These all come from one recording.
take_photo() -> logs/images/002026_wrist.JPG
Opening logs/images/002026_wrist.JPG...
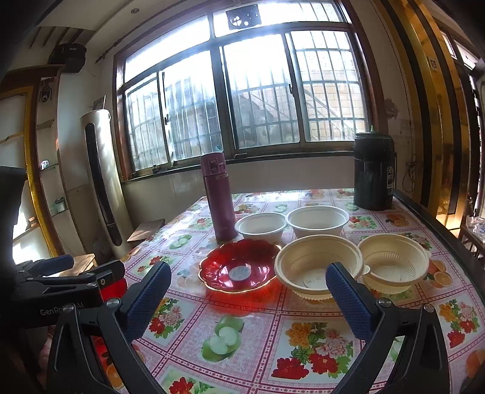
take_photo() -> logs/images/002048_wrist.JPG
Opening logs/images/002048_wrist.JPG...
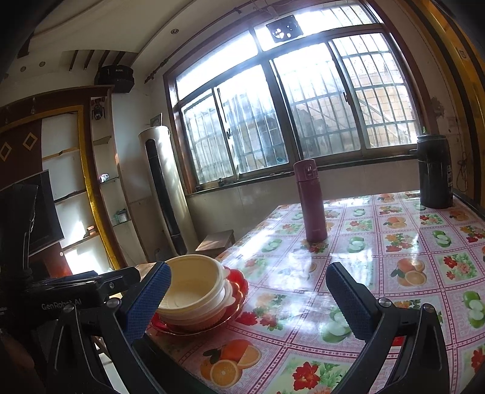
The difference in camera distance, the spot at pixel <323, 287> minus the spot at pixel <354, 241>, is -11.4 centimetres.
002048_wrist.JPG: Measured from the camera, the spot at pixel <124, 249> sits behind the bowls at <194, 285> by 137.4 centimetres.
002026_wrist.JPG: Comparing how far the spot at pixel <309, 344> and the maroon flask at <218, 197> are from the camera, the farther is the maroon flask at <218, 197>.
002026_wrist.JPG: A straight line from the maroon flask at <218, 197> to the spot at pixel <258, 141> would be 129.6 centimetres long.
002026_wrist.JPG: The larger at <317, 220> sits 46.6 centimetres from the camera.
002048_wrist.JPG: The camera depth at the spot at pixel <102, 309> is 5.7 centimetres.
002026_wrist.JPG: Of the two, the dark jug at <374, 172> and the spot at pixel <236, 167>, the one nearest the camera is the dark jug at <374, 172>.
